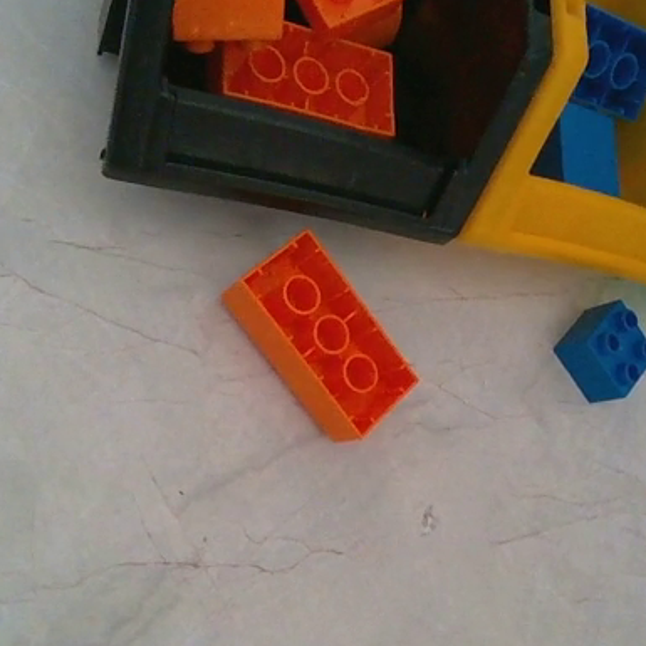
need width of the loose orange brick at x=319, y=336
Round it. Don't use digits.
Four centimetres

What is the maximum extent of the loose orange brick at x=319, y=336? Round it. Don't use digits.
Six centimetres

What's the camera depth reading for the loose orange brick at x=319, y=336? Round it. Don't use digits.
Twenty-two centimetres

